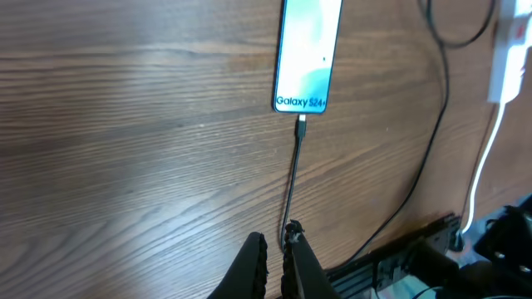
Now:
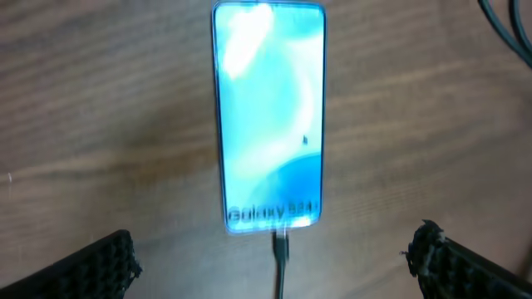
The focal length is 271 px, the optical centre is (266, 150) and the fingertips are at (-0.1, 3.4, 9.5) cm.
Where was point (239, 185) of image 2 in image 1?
[285, 80]
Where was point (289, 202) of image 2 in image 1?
[310, 97]
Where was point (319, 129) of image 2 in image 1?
[332, 53]
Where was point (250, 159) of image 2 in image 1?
[294, 64]
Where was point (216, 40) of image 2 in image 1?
out of view
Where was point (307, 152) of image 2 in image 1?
[324, 66]
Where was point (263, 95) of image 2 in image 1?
[306, 24]
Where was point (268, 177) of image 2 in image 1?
[302, 78]
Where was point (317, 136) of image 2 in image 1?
[330, 57]
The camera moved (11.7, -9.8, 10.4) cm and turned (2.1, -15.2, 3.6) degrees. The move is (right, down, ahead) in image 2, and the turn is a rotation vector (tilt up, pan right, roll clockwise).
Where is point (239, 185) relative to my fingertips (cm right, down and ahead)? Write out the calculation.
Match in image 1: (285, 80)
Lens distortion: small
With the camera's turn undone = (285, 80) rotated by (-2.1, 15.2, -3.6) degrees = (355, 84)
Shift in x = 355 − 239 = 116 px
Pixels from centre = 355 − 266 = 89 px
Depth = (focal length × move right − pixels from centre × move ahead) ÷ shift = (271 × 11.7 − 89 × 10.4) ÷ 116 = (3170.7 − 925.6) ÷ 116 = 2245.1 ÷ 116 = 19.4 cm
Right of the camera = (x − centre x) × depth ÷ focal length = (239 − 266) × 19.4 ÷ 271 = -1.9 cm
Down from the camera = (y − centre y) × depth ÷ focal length = (185 − 150) × 19.4 ÷ 271 = 2.5 cm
From the fingertips = (right, down, depth) − fingertips = (-1.9, 2.5, 19.4) − (-0.1, 3.4, 9.5) = (-1.8, -0.9, 9.9) cm
Is that point where the fingertips would close? no
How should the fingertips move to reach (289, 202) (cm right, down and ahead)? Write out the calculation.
Match in image 1: (310, 97)
Lens distortion: small
With the camera's turn undone = (310, 97) rotated by (-2.1, 15.2, -3.6) degrees = (385, 98)
Shift in y = 98 − 202 = -104 px
Pixels from centre = 98 − 150 = -52 px
Depth = (focal length × move down − pixels from centre × move ahead) ÷ shift = (271 × (-9.8) − (-52) × 10.4) ÷ (-104) = (-2655.8 − (-540.8)) ÷ (-104) = -2115 ÷ (-104) = 20.3 cm
Right of the camera = (x − centre x) × depth ÷ focal length = (289 − 266) × 20.3 ÷ 271 = 1.7 cm
Down from the camera = (y − centre y) × depth ÷ focal length = (202 − 150) × 20.3 ÷ 271 = 3.9 cm
From the fingertips = (right, down, depth) − fingertips = (1.7, 3.9, 20.3) − (-0.1, 3.4, 9.5) = (1.8, 0.5, 10.8) cm
Is that point where the fingertips would close? no
